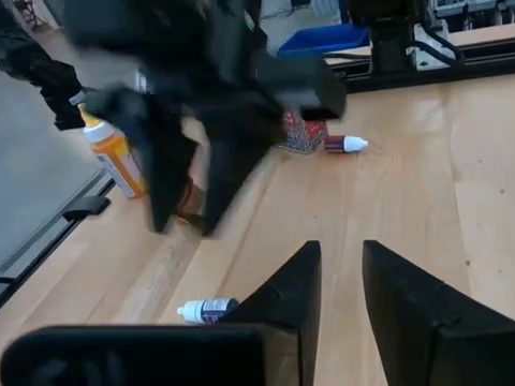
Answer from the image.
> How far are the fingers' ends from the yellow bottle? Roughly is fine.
About 37 centimeters
